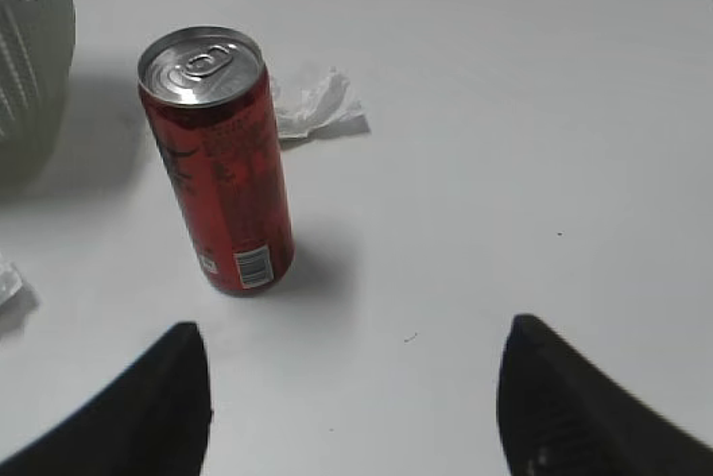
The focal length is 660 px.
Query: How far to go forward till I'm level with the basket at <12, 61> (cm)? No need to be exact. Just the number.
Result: 28
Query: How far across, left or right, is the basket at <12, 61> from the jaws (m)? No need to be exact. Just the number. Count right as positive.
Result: -0.19
